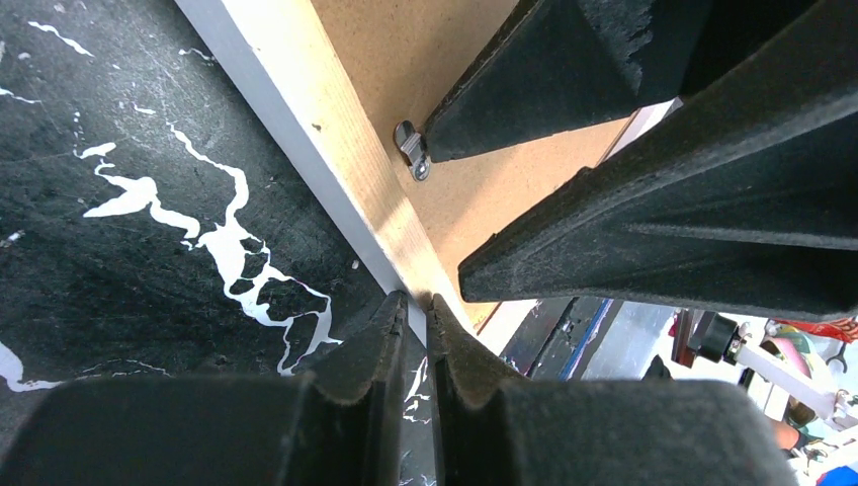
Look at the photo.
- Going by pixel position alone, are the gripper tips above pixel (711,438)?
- yes
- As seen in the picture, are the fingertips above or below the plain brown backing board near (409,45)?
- below
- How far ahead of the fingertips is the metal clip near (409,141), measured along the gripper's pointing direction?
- approx. 2.3 centimeters
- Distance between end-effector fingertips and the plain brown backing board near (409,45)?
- approx. 7.9 centimeters
